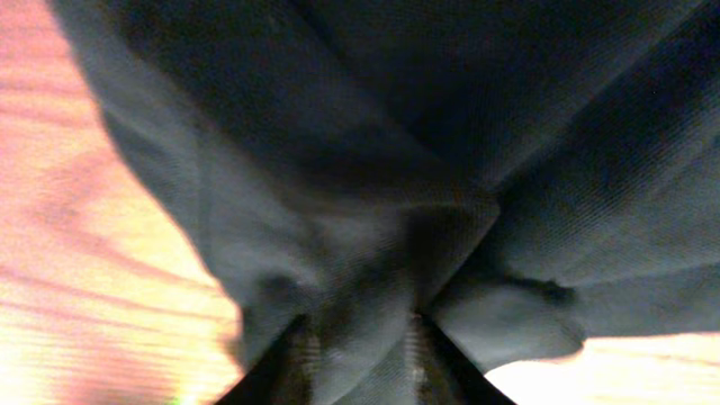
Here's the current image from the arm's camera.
how far ahead of the gripper tips is the dark fabric at column 441, row 158 along its axis
A. 8.0cm
B. 5.5cm
C. 2.6cm
D. 3.8cm
-> C
Please say if the dark fabric at column 441, row 158 is on the left or right of the tool.
A. right
B. left
-> A
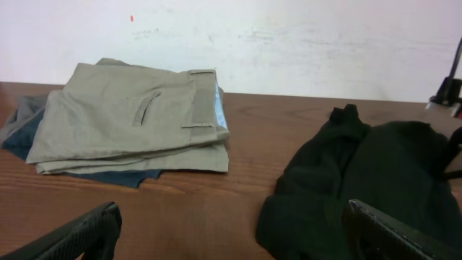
how far ahead of the gripper tips is the dark fabric at column 362, row 162 along its axis
A. 22.6cm
B. 46.1cm
-> A
Please say if the dark fabric at column 362, row 162 is on the left or right of the tool.
A. right
B. left
-> A
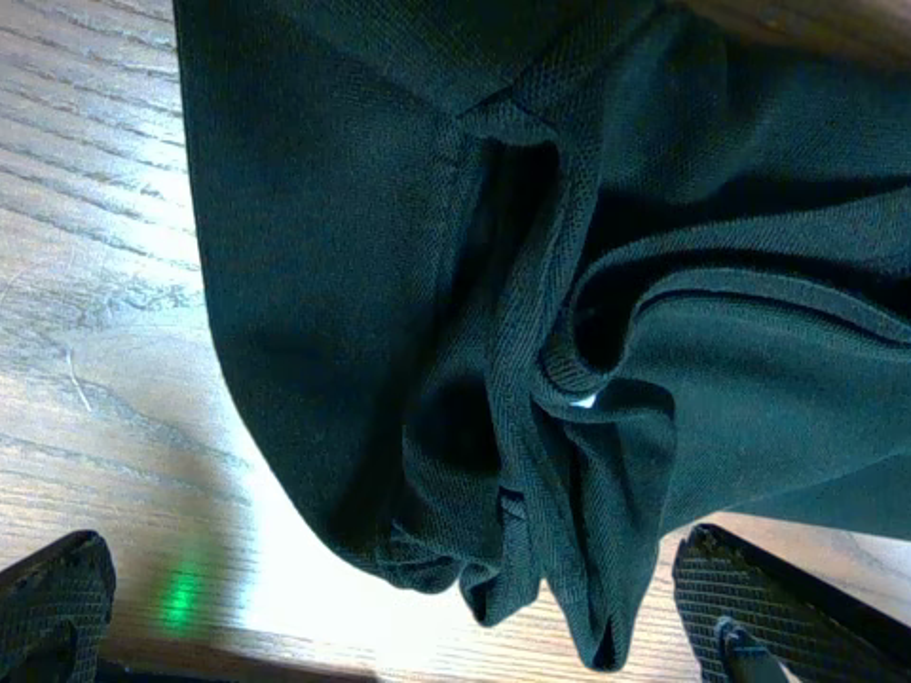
how far ahead of the gripper tips is the black garment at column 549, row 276 along its axis
A. 5.7cm
B. 2.7cm
-> A
Please say if the black garment is on the left or right of the tool.
A. right
B. left
-> A
